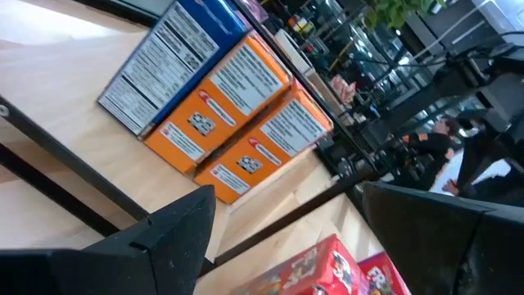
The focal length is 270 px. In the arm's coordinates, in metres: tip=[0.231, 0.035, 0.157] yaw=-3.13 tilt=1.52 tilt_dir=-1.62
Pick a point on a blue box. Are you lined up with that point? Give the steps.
Blue box: pixel (199, 29)
Spot straight below the gripper: below the picture
Gap right in the picture: about -0.079 m
Gap up in the picture: about 0.082 m
Picture right, in the arm's axes = (cos(yaw), sin(yaw)) = (cos(-3.13), sin(-3.13)) = (-1.000, -0.012)
Picture up, in the arm's axes = (-sin(yaw), cos(yaw)) = (0.012, -1.000)
Move = gap right * picture right + gap up * picture up = -0.079 * (-1.000, -0.012) + 0.082 * (0.012, -1.000) = (0.080, -0.081) m
Goal = tip + move = (0.231, 0.035) + (0.080, -0.081) = (0.311, -0.046) m
Distance to move = sqrt(0.080^2 + (-0.081)^2) = 0.114 m
Lined up (within 0.02 m)? 0.114 >= 0.02, so no
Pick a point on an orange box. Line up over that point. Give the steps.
Orange box: pixel (248, 80)
Spot straight below the gripper: below the picture
Gap right in the picture: about -0.037 m
Gap up in the picture: about 0.082 m
Picture right, in the arm's axes = (cos(yaw), sin(yaw)) = (cos(-3.13), sin(-3.13)) = (-1.000, -0.012)
Picture up, in the arm's axes = (-sin(yaw), cos(yaw)) = (0.012, -1.000)
Move = gap right * picture right + gap up * picture up = -0.037 * (-1.000, -0.012) + 0.082 * (0.012, -1.000) = (0.038, -0.082) m
Goal = tip + move = (0.231, 0.035) + (0.038, -0.082) = (0.269, -0.047) m
Distance to move = sqrt(0.038^2 + (-0.082)^2) = 0.090 m
Lined up to begin with (within 0.02 m)? 0.090 >= 0.02, so no
